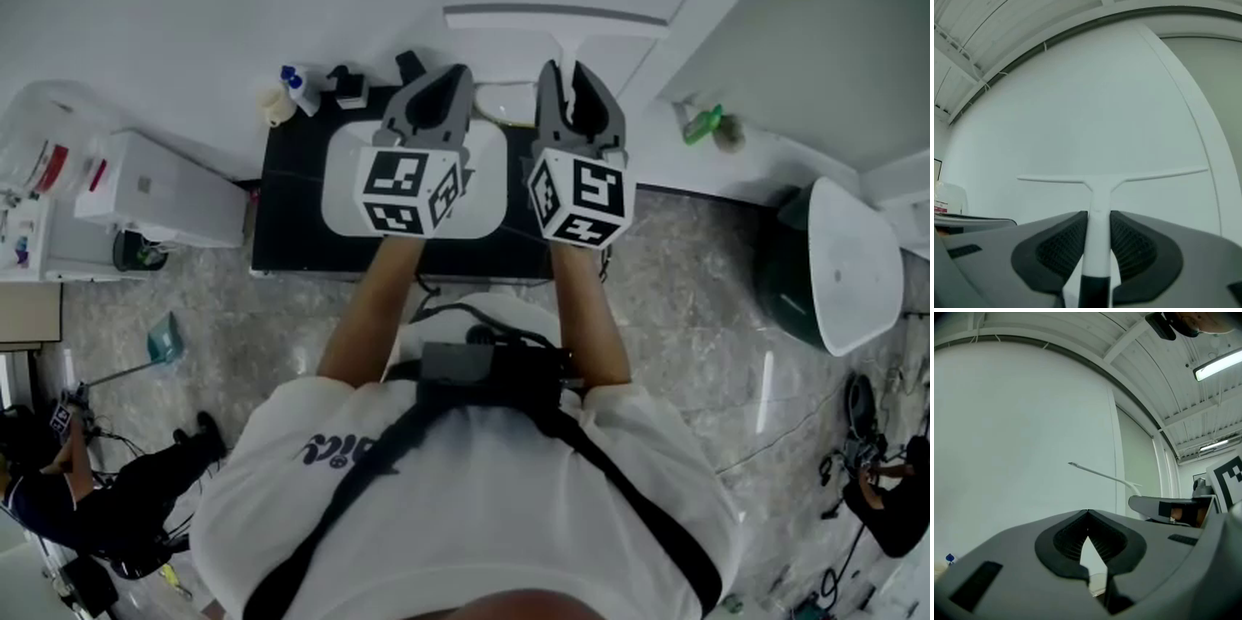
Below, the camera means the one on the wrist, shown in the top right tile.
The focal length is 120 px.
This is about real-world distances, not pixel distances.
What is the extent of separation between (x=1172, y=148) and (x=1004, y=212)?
750mm

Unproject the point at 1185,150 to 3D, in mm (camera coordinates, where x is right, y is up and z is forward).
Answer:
(295, 8, 315)

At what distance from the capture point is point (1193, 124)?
322mm

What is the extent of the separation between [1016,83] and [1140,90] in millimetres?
1102

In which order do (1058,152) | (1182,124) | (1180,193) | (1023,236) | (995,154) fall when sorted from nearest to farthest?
(1023,236) < (1180,193) < (1182,124) < (1058,152) < (995,154)

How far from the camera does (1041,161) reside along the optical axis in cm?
51.5

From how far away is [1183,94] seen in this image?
1.192 ft

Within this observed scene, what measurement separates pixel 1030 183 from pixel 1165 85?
693 mm

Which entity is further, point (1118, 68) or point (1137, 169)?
point (1118, 68)

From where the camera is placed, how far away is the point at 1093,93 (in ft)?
1.753

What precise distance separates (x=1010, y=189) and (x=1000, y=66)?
146.8cm

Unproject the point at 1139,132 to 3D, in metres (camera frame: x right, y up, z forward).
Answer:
(0.173, 0.073, 0.392)

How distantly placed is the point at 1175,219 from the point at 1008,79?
1764 millimetres

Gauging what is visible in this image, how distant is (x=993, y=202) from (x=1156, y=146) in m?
0.816

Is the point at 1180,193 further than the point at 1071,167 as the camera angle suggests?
No

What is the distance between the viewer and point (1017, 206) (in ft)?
1.617

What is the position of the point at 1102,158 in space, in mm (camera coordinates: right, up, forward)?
(48, -16, 415)

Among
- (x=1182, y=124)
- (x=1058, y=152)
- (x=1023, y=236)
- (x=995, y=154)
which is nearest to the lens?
(x=1023, y=236)

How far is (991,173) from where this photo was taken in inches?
25.72

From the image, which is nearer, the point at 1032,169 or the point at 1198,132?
the point at 1198,132

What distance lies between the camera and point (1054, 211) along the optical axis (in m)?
0.420

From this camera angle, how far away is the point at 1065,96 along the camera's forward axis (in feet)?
1.967

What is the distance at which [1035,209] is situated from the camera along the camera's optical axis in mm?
454
